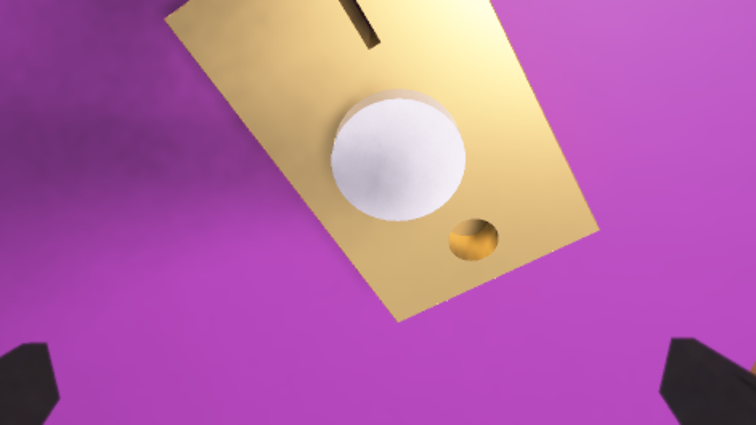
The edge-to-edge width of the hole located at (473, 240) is 1.9cm.
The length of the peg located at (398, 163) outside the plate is 1.0cm.
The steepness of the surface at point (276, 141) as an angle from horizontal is 0 degrees.
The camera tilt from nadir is 30 degrees.
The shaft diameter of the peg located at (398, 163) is 4.5cm.
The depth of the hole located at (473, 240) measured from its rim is 1.9cm.
